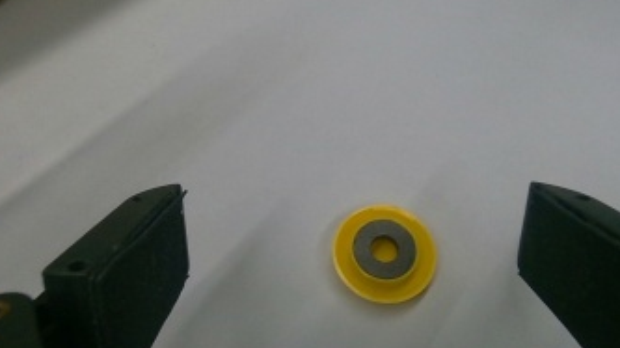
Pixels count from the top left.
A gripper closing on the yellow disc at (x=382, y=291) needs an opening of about 2.9 cm.
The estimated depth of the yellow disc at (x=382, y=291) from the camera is 11.0 cm.
